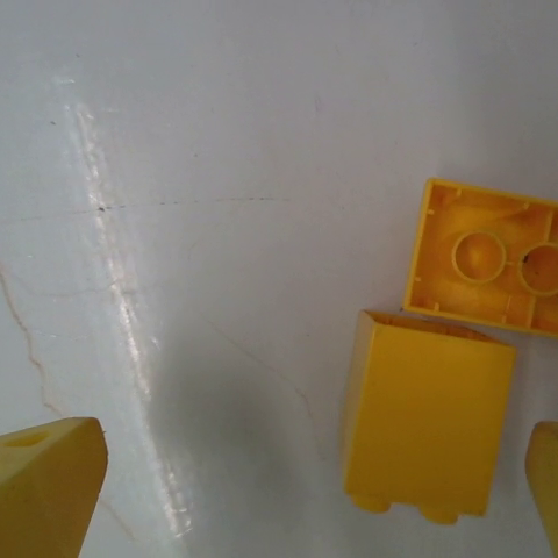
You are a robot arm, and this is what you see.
Q: hey which is nearer the gripper tips, the short brick at 430,420 or the long brick at 541,267?
A: the short brick
